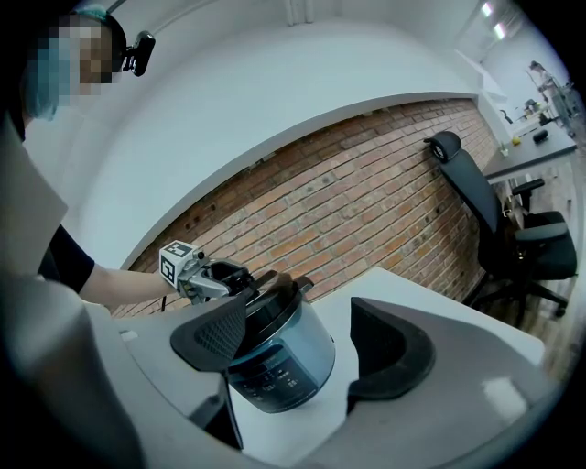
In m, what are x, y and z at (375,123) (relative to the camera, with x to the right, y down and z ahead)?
(0.445, -0.598, 0.576)

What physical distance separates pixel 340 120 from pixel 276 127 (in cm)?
33.1

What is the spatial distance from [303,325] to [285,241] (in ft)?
1.355

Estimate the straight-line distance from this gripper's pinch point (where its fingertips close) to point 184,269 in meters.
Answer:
0.268

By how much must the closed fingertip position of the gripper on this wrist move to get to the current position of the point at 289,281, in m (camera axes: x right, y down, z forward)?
(-0.002, 0.042, 0.152)

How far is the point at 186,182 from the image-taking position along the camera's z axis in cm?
49.2

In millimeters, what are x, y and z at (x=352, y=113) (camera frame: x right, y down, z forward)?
(275, -573, 513)

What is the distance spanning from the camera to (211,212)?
0.632m

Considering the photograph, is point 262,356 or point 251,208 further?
point 251,208

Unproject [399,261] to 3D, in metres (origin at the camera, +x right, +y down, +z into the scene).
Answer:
(0.498, 0.138, 0.557)

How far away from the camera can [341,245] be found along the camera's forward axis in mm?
582

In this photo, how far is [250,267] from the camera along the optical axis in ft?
2.003

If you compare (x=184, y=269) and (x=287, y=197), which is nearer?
(x=184, y=269)

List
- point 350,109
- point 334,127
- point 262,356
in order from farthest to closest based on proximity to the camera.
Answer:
point 334,127
point 350,109
point 262,356

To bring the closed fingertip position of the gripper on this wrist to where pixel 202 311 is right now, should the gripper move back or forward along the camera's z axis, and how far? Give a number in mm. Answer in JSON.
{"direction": "back", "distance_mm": 53}

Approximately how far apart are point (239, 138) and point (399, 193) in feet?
2.503

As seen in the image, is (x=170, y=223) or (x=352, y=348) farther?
(x=170, y=223)

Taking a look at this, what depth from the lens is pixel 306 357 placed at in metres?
0.174

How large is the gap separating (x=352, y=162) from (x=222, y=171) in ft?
1.902

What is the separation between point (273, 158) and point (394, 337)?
70.8 centimetres

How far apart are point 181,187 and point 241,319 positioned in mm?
669

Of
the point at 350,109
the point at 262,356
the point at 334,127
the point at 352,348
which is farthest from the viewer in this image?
the point at 334,127

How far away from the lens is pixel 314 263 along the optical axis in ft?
1.932

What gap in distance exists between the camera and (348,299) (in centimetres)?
47.0

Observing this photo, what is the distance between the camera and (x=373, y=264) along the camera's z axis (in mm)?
568

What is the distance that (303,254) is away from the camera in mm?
593

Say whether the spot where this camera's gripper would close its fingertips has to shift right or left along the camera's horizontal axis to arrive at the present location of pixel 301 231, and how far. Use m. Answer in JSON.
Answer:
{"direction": "right", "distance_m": 0.038}
